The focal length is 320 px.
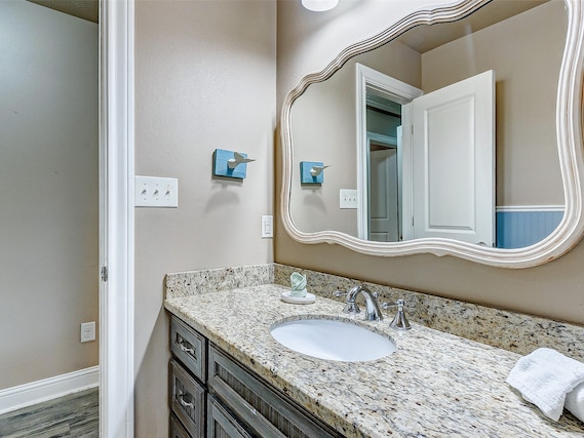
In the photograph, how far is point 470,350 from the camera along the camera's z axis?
2.56ft

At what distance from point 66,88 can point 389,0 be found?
6.67 ft

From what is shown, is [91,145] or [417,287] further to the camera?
[91,145]

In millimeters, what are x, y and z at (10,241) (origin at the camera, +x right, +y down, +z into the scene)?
(-1630, 132, 1902)

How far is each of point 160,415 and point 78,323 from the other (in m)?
1.21

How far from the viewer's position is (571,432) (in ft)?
1.58

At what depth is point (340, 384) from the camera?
2.04 ft

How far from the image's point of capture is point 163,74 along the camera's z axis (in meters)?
1.31

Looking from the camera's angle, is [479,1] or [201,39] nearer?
[479,1]

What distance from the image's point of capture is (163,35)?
131cm

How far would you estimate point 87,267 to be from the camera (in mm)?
2151

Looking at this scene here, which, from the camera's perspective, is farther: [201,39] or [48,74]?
[48,74]

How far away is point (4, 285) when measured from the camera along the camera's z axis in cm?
189

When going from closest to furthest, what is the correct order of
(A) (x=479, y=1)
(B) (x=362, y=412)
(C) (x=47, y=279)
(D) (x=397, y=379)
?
1. (B) (x=362, y=412)
2. (D) (x=397, y=379)
3. (A) (x=479, y=1)
4. (C) (x=47, y=279)

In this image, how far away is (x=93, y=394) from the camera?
2059 millimetres

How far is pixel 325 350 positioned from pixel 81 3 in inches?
95.1

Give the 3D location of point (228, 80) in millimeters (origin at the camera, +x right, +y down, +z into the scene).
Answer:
(-289, -635, 1466)

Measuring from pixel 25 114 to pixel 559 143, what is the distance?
8.42 ft

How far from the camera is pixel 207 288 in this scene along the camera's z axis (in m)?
1.38

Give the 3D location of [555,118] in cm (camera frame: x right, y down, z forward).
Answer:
(61, -23, 72)

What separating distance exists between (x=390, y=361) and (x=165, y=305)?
3.01 feet

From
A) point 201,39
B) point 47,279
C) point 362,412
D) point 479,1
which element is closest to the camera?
point 362,412

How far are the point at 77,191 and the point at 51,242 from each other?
0.35m
